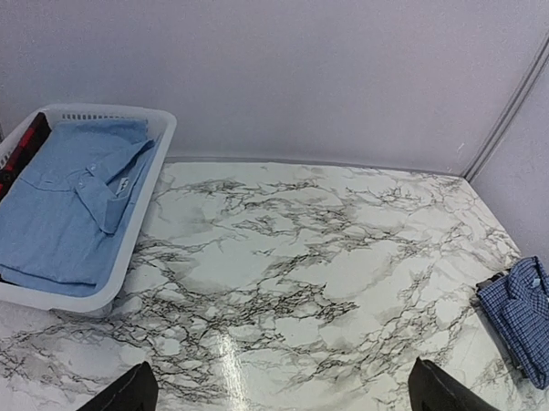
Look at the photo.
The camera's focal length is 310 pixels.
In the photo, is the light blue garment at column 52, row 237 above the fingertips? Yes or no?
yes

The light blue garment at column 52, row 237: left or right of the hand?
left

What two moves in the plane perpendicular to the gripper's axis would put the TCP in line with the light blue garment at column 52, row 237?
left 28.5 cm; down 5.7 cm

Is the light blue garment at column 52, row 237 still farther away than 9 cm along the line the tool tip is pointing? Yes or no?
yes

